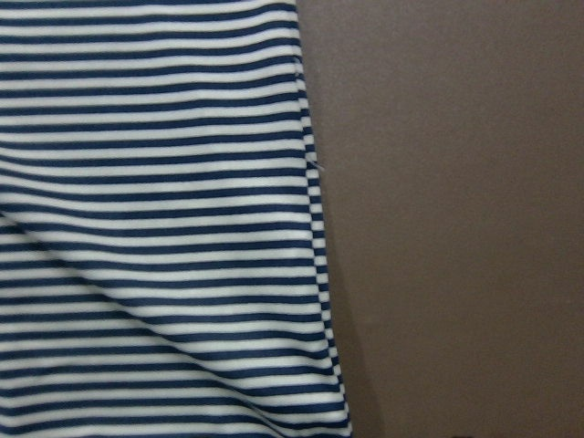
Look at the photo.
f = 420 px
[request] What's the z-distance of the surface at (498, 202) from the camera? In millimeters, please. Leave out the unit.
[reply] 158
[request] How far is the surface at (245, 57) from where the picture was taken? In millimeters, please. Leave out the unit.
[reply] 153
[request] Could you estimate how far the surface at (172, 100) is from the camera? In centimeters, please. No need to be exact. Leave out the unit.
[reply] 15
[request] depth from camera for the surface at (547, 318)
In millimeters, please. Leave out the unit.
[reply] 159
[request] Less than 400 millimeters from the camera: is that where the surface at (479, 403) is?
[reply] Yep.
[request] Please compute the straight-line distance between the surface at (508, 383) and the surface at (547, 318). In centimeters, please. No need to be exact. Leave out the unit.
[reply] 3
